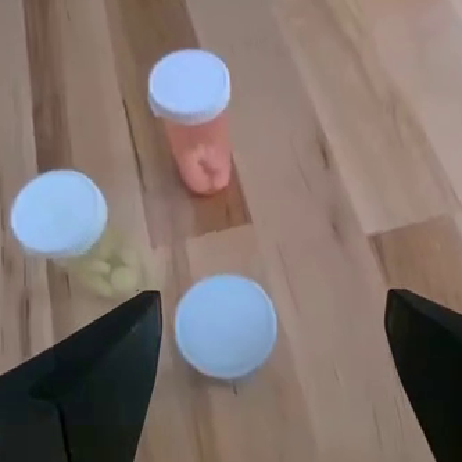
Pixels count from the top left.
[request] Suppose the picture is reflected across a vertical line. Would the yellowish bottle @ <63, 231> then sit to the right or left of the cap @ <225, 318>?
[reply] Right.
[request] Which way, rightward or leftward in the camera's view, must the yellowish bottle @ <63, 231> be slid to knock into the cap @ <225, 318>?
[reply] Rightward.
